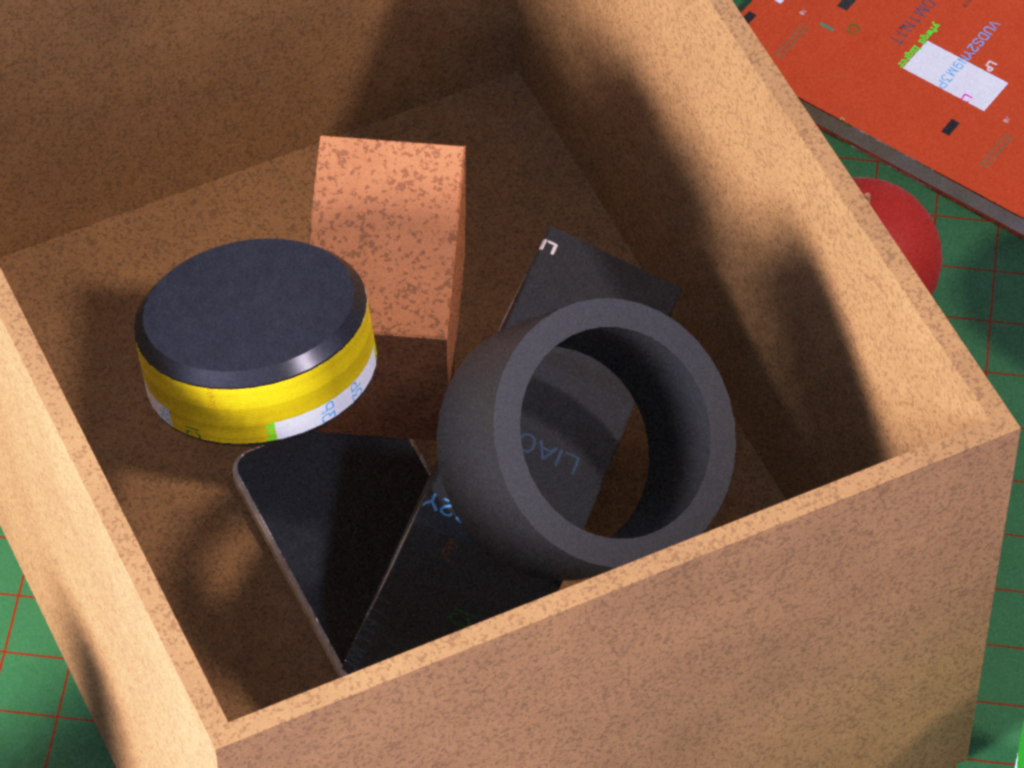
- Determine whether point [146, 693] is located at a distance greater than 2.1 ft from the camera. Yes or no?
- Yes
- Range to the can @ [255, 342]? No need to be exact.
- 5 ft
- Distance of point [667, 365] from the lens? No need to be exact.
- 5 ft
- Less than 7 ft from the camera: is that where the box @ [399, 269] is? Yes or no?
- Yes
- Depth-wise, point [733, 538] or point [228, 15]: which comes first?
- Point [733, 538]
